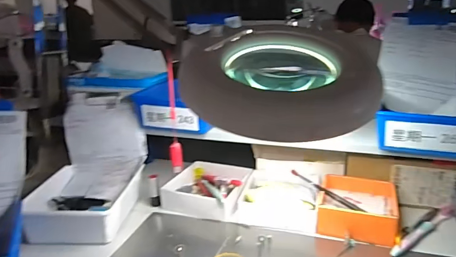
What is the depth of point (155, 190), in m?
0.643
